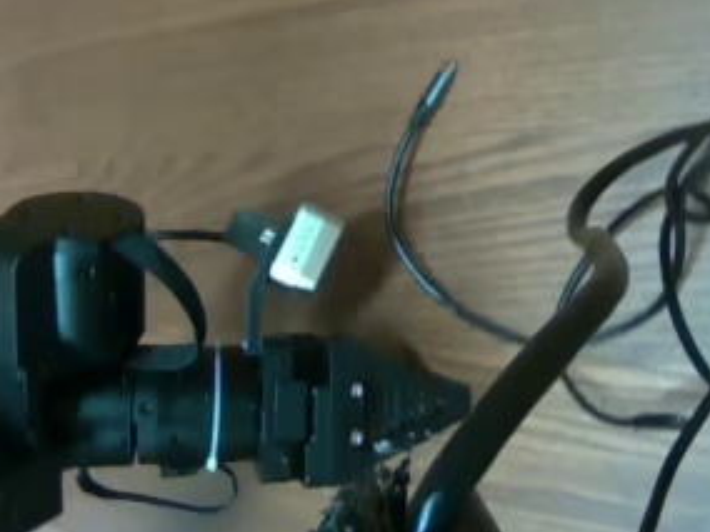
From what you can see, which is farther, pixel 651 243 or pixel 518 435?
pixel 518 435

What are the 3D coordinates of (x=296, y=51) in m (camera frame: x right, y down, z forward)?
(-0.036, -0.137, 0.515)

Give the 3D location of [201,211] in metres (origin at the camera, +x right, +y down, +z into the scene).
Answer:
(-0.103, -0.038, 0.565)

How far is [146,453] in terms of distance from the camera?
37.5 cm

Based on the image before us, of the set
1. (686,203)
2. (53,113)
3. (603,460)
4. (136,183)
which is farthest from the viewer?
(53,113)

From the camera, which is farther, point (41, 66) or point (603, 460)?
point (41, 66)

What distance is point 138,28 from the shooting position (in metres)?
0.592

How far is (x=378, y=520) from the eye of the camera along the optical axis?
3.13 inches

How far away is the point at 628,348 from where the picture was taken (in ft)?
1.330

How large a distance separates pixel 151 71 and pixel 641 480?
0.423 meters

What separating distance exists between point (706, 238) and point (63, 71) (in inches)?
19.34

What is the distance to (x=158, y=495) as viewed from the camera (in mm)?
600

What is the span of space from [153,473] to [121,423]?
0.822 feet

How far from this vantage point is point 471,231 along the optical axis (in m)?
0.453

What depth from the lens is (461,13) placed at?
0.449m

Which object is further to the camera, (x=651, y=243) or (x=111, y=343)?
(x=651, y=243)

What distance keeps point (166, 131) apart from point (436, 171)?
21.9cm

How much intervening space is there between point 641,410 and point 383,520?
35.8 cm

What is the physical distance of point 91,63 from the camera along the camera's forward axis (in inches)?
24.51

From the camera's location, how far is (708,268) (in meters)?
0.382

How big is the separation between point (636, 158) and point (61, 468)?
30.1 cm

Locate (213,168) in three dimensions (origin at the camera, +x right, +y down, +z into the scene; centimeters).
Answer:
(-9.4, -6.7, 55.8)

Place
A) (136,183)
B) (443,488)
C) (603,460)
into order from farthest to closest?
(136,183), (603,460), (443,488)
